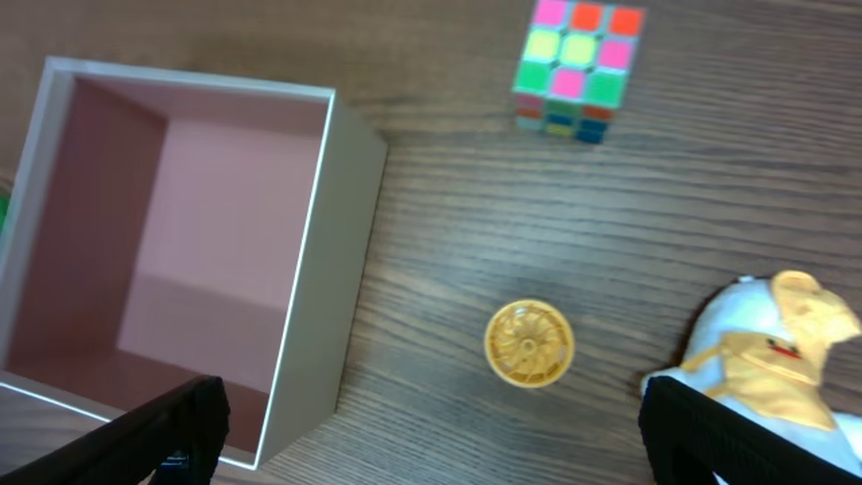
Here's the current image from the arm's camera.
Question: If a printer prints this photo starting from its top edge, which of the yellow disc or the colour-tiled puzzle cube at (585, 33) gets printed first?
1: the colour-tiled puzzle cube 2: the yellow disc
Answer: 1

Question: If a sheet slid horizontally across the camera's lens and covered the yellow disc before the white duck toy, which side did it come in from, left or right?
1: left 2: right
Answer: 1

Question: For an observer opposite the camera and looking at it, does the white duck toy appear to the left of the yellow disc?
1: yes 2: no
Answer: 1

